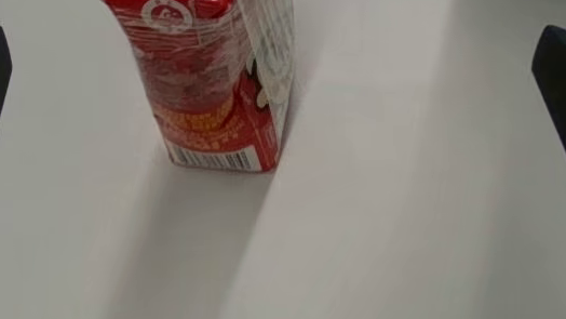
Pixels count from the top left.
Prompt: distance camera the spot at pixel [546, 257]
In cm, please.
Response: About 20.7 cm from the camera.

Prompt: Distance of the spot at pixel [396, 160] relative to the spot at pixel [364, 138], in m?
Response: Estimated: 0.012 m.

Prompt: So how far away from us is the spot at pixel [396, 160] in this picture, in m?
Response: Estimated at 0.222 m.

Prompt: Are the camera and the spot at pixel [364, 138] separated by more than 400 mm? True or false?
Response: False.

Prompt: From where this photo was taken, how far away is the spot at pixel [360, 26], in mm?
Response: Looks like 245 mm.

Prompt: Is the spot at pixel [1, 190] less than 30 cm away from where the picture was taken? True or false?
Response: True.

